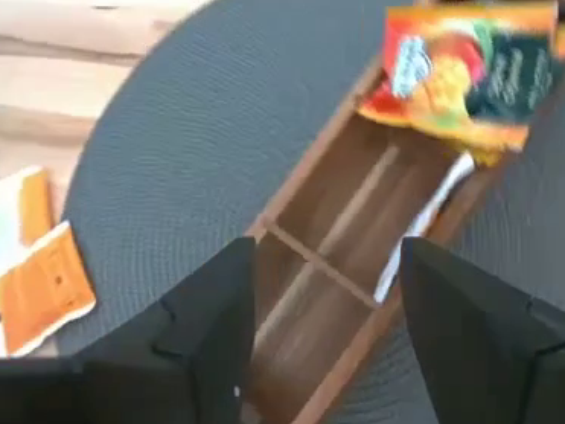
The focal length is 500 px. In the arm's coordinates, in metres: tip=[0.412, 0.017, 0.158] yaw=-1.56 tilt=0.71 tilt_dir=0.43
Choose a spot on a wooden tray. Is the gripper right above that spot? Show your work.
Wooden tray: at (354, 194)
Where the gripper would land: (410, 293)
Gap right in the image ≈ -0.026 m
Gap up in the image ≈ 0.053 m
Image right, in the arm's axes = (cos(yaw), sin(yaw)) = (cos(-1.56), sin(-1.56)) = (0.011, -1.000)
Image up, in the arm's axes = (-sin(yaw), cos(yaw)) = (1.000, 0.011)
Move = gap right · image right + gap up · image up = -0.026 · (0.011, -1.000) + 0.053 · (1.000, 0.011) = (0.053, 0.027) m
New position = tip + move = (0.412, 0.017) + (0.053, 0.027) = (0.465, 0.044) m
Length of the move = √(0.053² + 0.027²) = 0.059 m
Lined up (within 0.02 m)? 0.059 ≥ 0.02, so no
